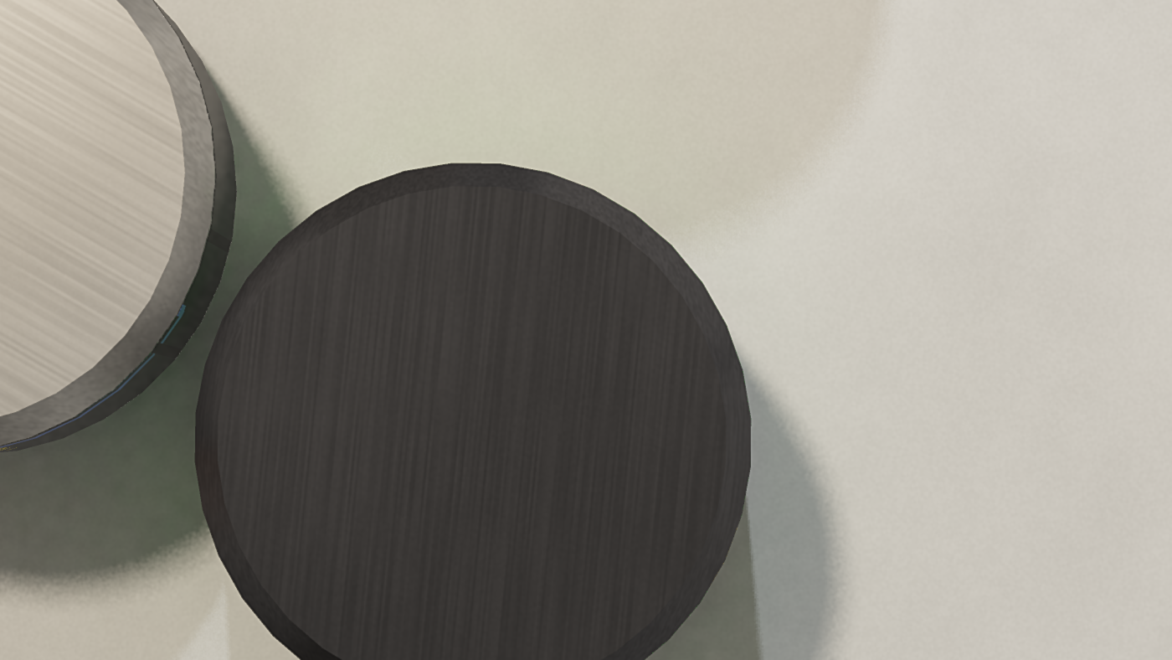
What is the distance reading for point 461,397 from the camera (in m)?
0.415

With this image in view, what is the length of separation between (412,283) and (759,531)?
0.248 feet

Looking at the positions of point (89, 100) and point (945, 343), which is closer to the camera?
point (89, 100)

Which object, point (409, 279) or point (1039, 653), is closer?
point (409, 279)

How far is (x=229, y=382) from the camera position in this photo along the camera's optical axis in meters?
0.415

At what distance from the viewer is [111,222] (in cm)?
41.5

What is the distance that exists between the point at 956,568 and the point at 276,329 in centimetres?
11.9

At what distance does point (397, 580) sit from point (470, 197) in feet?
0.193

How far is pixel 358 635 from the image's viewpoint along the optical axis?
41.3cm

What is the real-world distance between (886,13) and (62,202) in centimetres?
13.8

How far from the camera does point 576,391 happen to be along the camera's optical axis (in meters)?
0.415

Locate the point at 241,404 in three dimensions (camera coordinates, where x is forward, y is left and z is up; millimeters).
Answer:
(415, 52, -11)

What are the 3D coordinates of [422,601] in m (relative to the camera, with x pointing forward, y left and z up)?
(0.413, 0.025, -0.041)

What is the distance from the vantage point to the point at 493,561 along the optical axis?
41.4 cm

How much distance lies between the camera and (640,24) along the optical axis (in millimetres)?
453

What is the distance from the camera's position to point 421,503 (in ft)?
1.358
